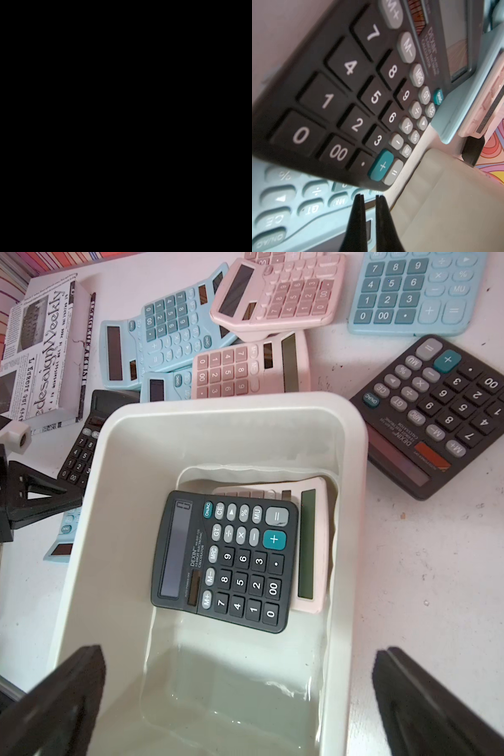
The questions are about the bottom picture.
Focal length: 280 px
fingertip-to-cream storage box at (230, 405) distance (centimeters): 16.3
